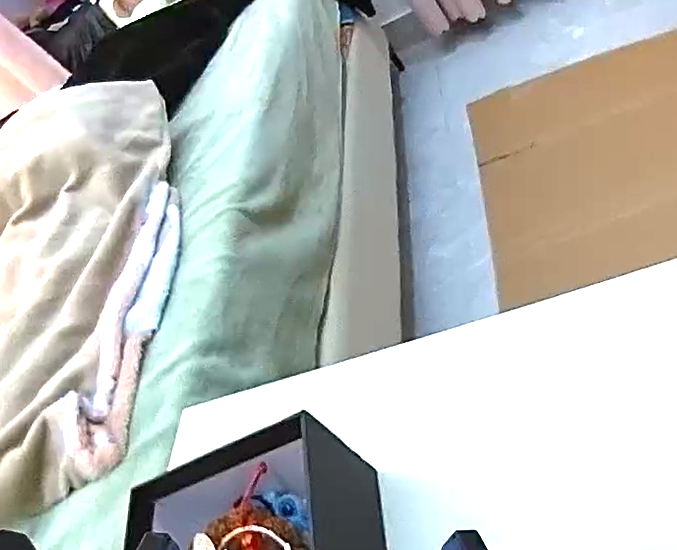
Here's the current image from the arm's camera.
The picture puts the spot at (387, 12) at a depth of 60.2 inches.
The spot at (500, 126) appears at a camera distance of 46.6 inches.
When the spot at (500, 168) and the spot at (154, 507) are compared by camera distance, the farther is the spot at (500, 168).
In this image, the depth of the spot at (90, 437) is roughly 15.7 inches.
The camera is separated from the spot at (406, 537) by 9.3 inches.
